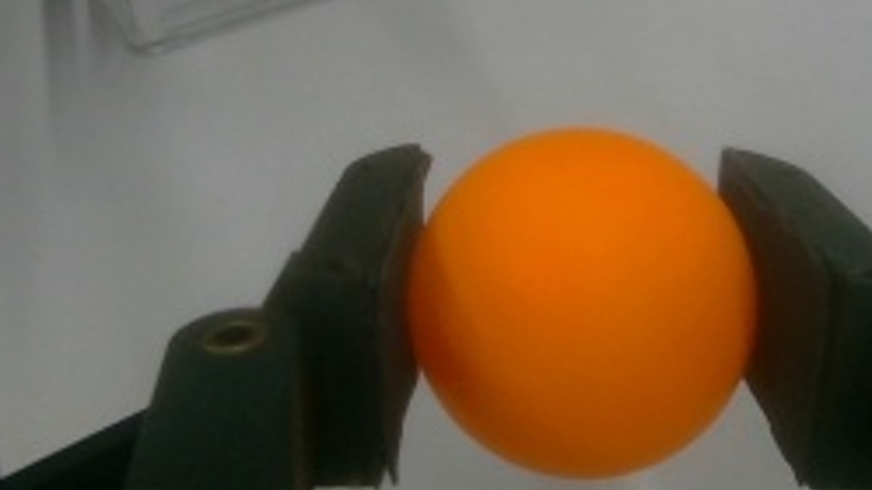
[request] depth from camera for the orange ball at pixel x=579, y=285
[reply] The orange ball at pixel x=579, y=285 sits about 7.5 centimeters away.
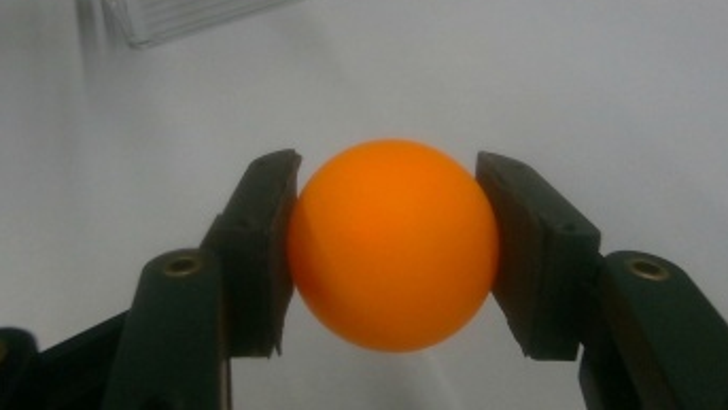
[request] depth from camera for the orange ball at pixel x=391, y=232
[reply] The orange ball at pixel x=391, y=232 sits about 7.6 centimeters away.
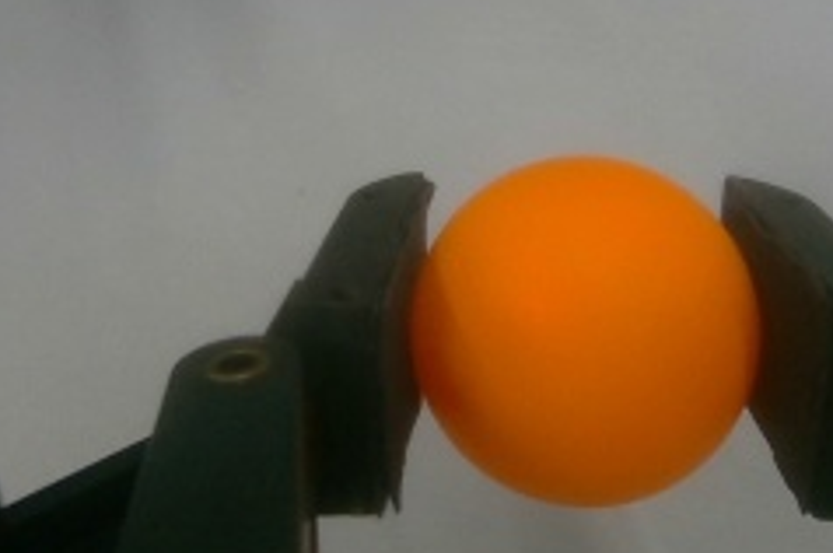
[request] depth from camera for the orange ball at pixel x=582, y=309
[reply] The orange ball at pixel x=582, y=309 sits about 7.6 centimeters away.
